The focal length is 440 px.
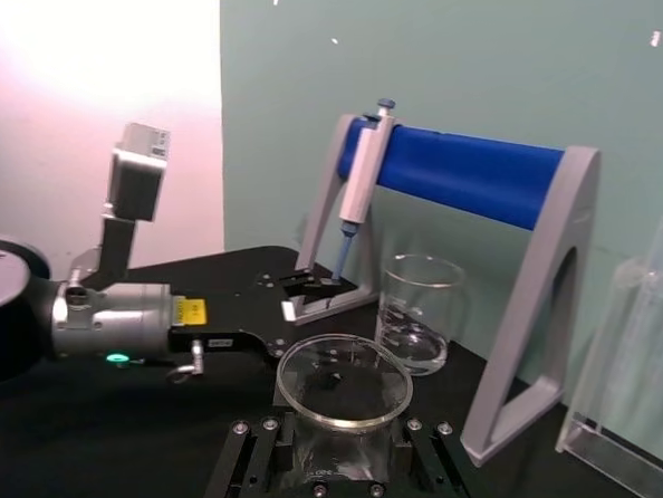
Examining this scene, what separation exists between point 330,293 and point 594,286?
0.263m

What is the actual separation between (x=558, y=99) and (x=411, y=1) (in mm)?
236

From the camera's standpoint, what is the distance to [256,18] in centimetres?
83.1

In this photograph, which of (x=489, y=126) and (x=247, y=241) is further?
(x=247, y=241)

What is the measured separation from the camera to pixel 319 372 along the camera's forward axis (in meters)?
0.175

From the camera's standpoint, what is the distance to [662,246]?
13.39 inches

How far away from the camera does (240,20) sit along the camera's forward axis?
874mm

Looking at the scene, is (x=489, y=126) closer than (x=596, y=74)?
No

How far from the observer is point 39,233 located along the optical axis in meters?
0.884

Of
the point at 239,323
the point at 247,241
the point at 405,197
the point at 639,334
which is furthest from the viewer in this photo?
the point at 247,241

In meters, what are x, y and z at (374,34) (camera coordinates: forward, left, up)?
(0.609, -0.059, 0.298)

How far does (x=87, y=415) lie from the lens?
39.9cm

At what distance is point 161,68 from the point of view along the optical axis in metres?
0.899

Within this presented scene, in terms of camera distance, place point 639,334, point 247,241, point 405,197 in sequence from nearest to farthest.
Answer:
1. point 639,334
2. point 405,197
3. point 247,241

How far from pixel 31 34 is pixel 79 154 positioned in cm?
22.2

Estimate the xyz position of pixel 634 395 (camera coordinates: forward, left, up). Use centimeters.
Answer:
(42.4, -28.9, -14.0)

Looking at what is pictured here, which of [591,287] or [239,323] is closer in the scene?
[239,323]

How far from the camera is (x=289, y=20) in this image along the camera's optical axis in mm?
753

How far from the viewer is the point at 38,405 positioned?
1.330ft

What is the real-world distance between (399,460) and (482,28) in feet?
1.584

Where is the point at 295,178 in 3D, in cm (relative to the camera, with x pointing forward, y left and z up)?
(82.3, 6.8, 13.3)

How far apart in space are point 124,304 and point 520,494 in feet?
1.140

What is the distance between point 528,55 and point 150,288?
425mm
